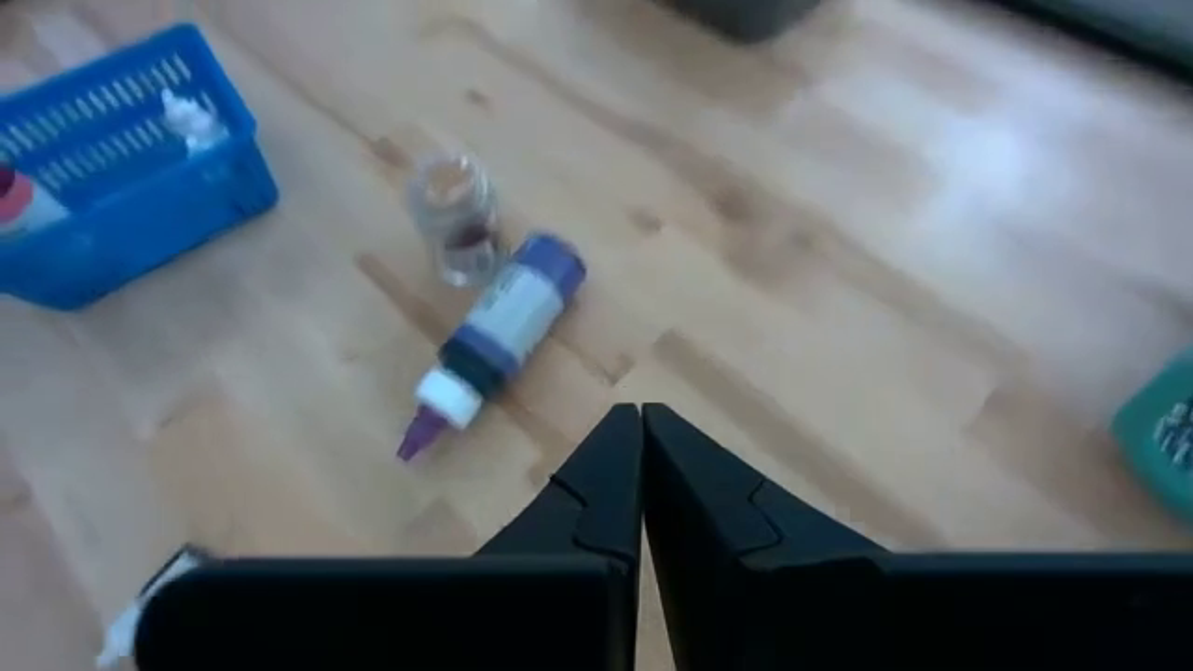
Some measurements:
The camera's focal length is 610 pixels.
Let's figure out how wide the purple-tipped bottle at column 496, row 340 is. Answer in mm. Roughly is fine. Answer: About 33 millimetres across.
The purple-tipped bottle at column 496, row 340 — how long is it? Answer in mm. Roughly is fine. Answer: Looks like 121 millimetres.
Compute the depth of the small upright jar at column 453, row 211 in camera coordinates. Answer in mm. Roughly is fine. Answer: The small upright jar at column 453, row 211 sits about 272 millimetres away.
